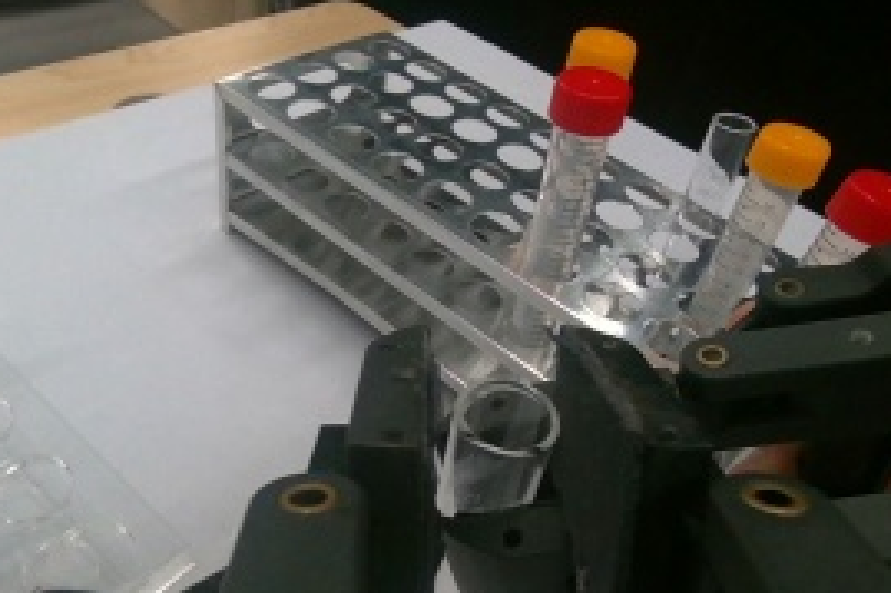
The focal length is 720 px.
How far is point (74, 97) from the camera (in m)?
0.436
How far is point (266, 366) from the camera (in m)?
0.285
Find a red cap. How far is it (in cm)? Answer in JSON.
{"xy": [587, 104], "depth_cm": 19.0}
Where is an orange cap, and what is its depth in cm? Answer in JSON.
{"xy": [789, 154], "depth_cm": 20.8}
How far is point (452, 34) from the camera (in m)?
0.544
